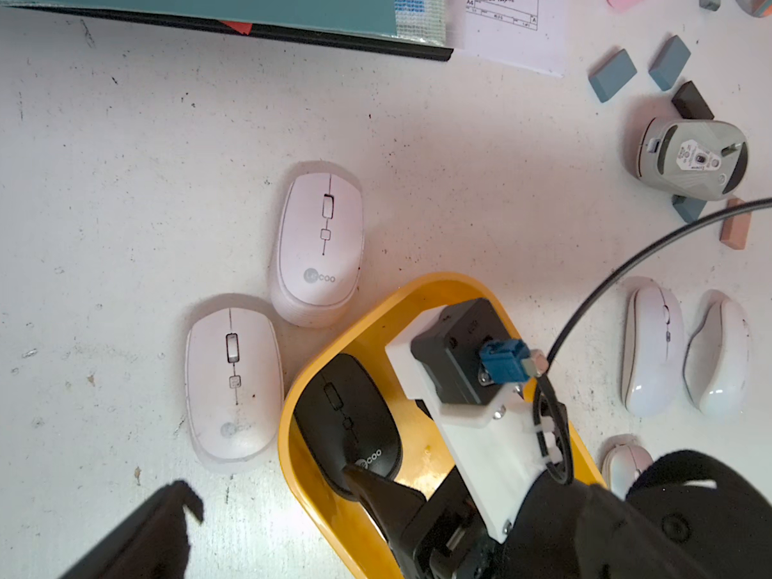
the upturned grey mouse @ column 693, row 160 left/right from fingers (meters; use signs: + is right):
0.273
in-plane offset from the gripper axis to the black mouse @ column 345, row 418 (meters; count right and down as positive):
[-0.023, 0.125]
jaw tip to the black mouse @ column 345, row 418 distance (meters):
0.199
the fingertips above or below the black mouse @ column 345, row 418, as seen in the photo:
below
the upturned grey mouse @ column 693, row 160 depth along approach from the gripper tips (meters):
0.312
